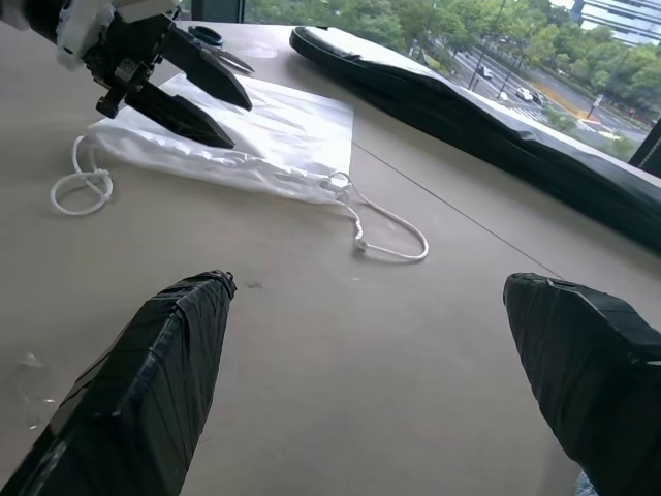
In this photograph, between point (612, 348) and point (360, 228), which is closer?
point (612, 348)

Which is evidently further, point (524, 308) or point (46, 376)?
point (46, 376)

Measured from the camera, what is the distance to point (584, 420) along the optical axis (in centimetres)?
6.9

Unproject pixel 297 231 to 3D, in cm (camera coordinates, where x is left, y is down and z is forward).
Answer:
(2.0, -1.1, 28.1)

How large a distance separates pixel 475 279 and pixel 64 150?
0.996 feet

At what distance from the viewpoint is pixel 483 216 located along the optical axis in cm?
36.1

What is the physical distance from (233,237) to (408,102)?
1.058ft

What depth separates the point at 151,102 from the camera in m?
0.284

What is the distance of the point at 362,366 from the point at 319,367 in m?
0.022

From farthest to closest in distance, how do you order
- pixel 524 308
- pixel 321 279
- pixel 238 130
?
pixel 238 130 > pixel 321 279 > pixel 524 308

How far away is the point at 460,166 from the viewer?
0.436 meters

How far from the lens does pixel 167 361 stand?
2.55 inches

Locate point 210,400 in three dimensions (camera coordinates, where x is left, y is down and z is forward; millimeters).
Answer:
(25, 32, 85)

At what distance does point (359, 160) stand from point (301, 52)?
0.837 ft

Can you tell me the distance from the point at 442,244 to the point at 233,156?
6.87 inches

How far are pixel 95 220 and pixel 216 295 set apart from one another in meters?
0.189

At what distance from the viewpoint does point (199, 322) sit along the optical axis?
0.081 metres

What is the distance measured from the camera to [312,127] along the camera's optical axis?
1.383 ft

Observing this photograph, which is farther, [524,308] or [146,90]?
[146,90]

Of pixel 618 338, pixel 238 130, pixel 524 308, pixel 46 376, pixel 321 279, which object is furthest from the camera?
pixel 238 130

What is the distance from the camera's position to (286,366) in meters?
0.193

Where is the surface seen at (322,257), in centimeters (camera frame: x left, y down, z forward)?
(0.3, 0.6, 26.6)

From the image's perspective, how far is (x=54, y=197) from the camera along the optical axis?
248 millimetres
